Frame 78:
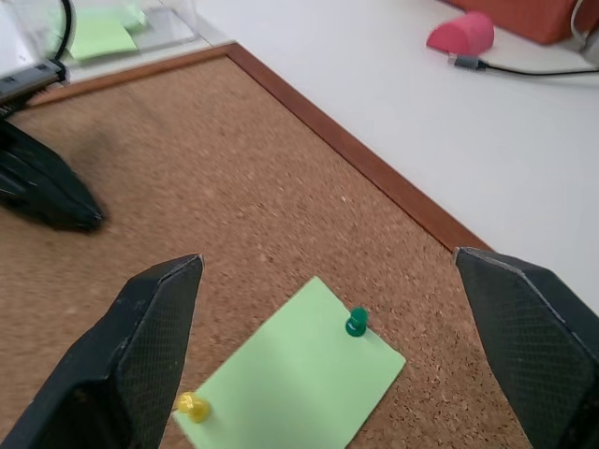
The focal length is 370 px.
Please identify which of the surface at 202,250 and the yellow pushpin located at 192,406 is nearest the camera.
The yellow pushpin located at 192,406 is closest.
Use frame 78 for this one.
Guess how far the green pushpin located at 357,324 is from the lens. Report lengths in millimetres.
145 mm from the camera.
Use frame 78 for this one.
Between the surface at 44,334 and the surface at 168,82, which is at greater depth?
I'd go with the surface at 168,82.
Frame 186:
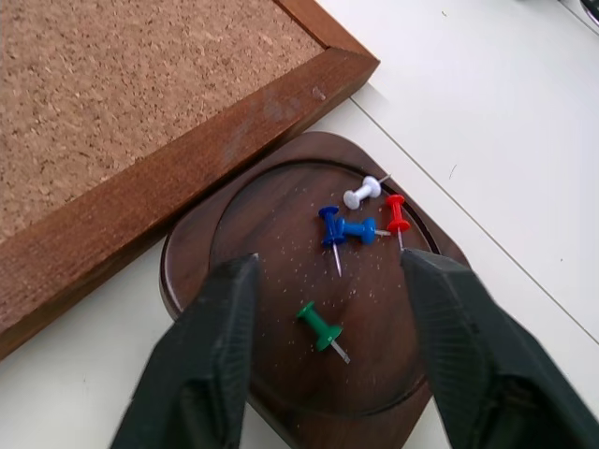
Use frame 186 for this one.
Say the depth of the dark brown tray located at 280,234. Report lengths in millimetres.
Roughly 119 mm from the viewpoint.
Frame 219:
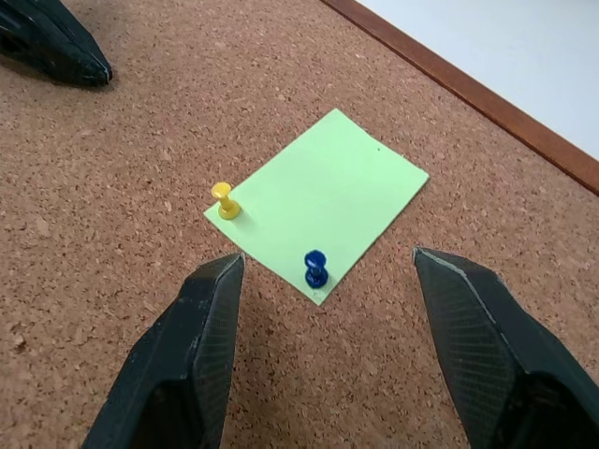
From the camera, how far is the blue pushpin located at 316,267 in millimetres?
Depth: 108 mm.
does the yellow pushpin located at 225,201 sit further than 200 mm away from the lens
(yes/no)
No
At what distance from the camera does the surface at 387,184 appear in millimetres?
I'd say 144 mm.
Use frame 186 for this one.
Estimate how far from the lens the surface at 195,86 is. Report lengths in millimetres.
About 126 mm.
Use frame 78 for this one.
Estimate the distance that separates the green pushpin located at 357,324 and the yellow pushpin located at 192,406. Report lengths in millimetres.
Around 67 mm.
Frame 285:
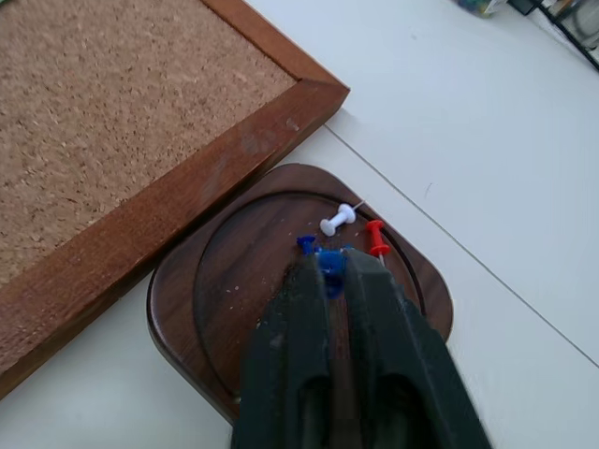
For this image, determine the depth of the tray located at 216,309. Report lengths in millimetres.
The tray located at 216,309 sits about 113 mm away.
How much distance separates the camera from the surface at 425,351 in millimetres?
The camera is 64 mm from the surface at 425,351.
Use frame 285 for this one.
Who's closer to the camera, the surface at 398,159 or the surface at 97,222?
The surface at 97,222 is closest.
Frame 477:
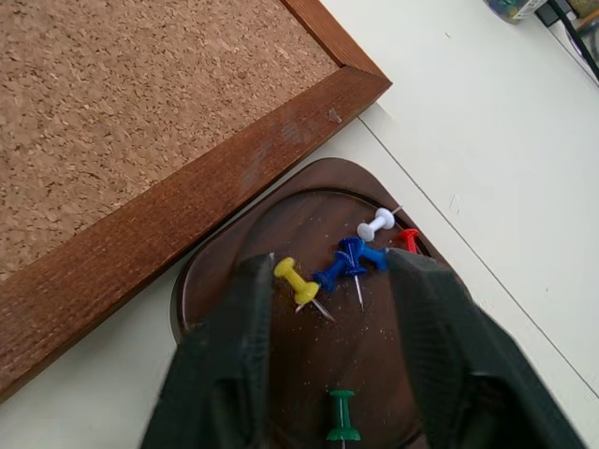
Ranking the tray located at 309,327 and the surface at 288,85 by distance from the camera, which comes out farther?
The surface at 288,85 is deeper.
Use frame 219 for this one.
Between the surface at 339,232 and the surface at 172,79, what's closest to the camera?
The closer one is the surface at 339,232.
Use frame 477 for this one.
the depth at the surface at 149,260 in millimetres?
Somewhere near 91 mm.
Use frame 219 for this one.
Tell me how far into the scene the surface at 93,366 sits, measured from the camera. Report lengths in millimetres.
About 98 mm from the camera.
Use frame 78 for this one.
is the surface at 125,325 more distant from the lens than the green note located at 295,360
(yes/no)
No
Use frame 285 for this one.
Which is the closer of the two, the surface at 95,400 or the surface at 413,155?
Closer: the surface at 95,400
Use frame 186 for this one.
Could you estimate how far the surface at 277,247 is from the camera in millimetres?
Approximately 117 mm.
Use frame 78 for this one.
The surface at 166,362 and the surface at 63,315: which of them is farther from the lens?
Farther: the surface at 63,315
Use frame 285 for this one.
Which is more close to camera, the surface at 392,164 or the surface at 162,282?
Should be the surface at 162,282.
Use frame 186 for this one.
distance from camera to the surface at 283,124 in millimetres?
I'd estimate 131 mm.
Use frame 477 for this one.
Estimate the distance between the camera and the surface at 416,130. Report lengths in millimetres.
That's 185 mm.
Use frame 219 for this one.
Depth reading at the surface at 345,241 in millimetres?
127 mm.
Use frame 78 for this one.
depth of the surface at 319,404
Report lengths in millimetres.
Looks like 133 mm.
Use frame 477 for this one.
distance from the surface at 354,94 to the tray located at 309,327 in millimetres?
Best guess: 94 mm.
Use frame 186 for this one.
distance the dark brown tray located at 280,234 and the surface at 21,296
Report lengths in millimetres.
It's about 69 mm.
